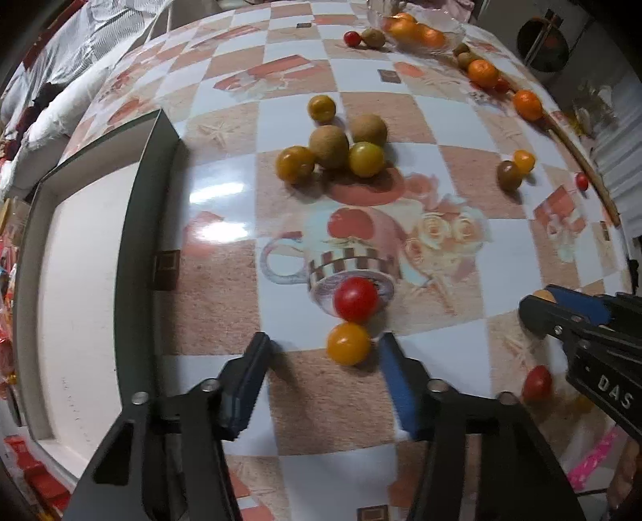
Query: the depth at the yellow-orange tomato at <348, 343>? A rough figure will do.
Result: 11 centimeters
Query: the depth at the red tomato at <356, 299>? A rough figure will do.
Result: 11 centimeters
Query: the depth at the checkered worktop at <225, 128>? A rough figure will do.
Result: 16 centimeters
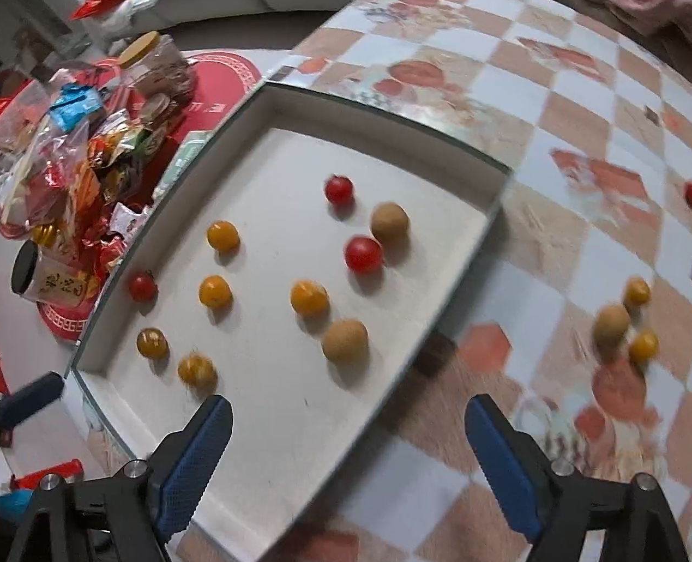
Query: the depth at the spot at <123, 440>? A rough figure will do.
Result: 18 centimeters
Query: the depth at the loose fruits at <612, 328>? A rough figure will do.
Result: 15 centimeters
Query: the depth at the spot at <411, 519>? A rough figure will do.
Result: 16 centimeters
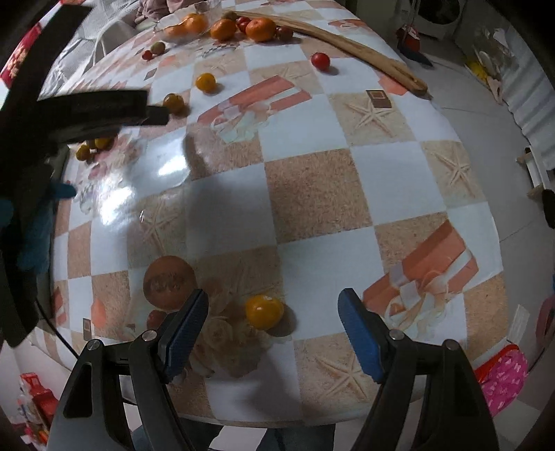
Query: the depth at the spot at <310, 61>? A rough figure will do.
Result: 17 centimeters
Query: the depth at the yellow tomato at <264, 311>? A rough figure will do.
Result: 12 centimeters
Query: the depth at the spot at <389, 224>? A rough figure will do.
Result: 13 centimeters
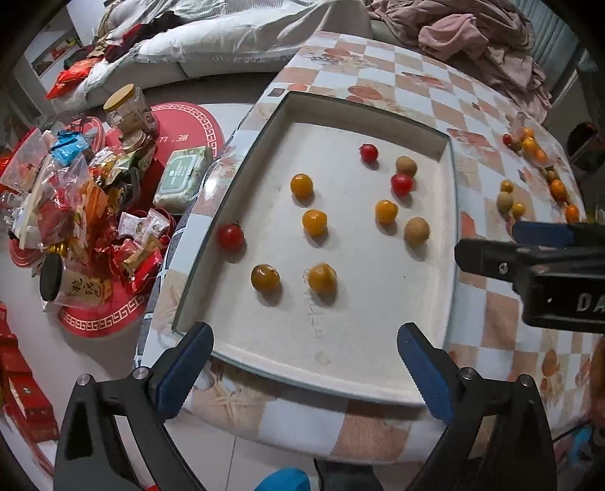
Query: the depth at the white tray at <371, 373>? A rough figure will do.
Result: 17 centimeters
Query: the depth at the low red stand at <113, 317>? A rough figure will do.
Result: 38 centimeters
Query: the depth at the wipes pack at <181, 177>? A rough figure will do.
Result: 39 centimeters
